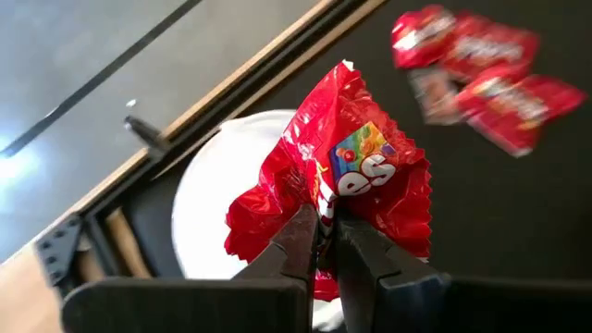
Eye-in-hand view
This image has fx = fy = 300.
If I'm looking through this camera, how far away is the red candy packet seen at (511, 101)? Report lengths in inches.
Around 11.4in.
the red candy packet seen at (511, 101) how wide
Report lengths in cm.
Around 8.2cm.
